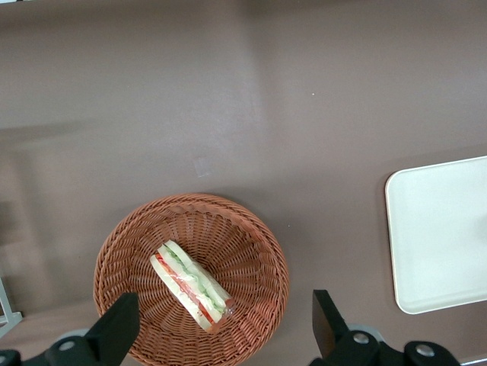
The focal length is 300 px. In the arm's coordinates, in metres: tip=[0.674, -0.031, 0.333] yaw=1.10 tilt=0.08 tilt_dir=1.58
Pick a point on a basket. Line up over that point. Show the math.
Basket: pixel (251, 252)
Where the gripper would land: (224, 198)
Gap right in the picture: about 0.044 m
Gap up in the picture: about -0.097 m
Picture right, in the arm's axes = (cos(yaw), sin(yaw)) = (cos(1.10), sin(1.10)) = (0.454, 0.891)
Picture up, in the arm's axes = (-sin(yaw), cos(yaw)) = (-0.891, 0.454)
Move = gap right * picture right + gap up * picture up = 0.044 * (0.454, 0.891) + (-0.097) * (-0.891, 0.454) = (0.106, -0.005) m
Goal = tip + move = (0.674, -0.031) + (0.106, -0.005) = (0.780, -0.036) m
Length of the move = sqrt(0.106^2 + (-0.005)^2) = 0.106 m
Lined up before moving (within 0.02 m)? 0.106 >= 0.02, so no
